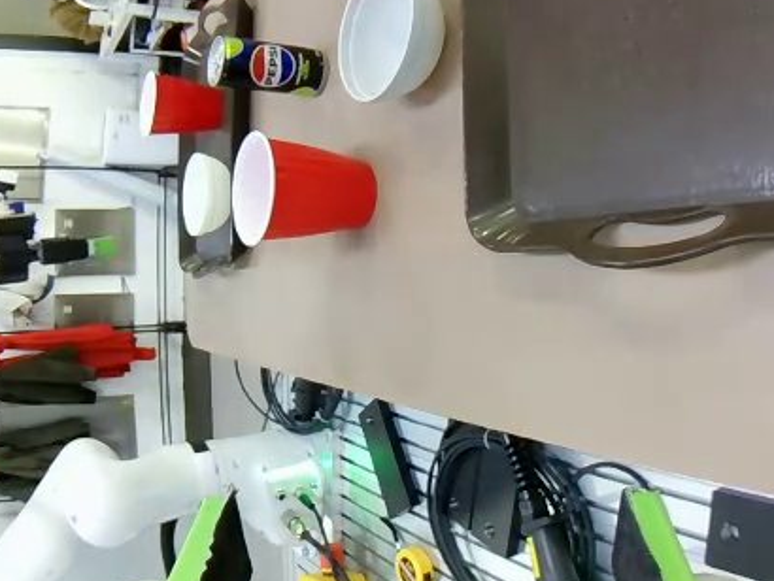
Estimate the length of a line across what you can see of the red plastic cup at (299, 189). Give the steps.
Physical size: about 13.1 cm
Edges: (233, 189), (376, 189)
Apparent size = 376 - 233 = 143 px
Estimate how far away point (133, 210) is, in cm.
380.2
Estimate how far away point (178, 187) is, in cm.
373.1
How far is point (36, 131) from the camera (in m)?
3.36
